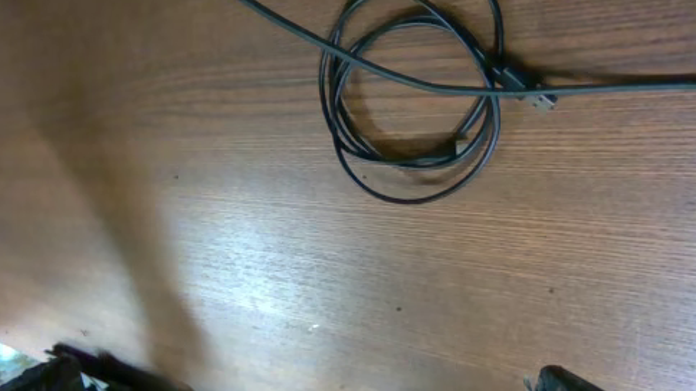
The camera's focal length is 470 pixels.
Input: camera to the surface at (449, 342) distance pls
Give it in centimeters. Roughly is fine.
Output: 32
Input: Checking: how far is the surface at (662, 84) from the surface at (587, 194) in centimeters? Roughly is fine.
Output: 6
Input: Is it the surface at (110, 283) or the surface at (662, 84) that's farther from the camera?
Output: surface at (110, 283)
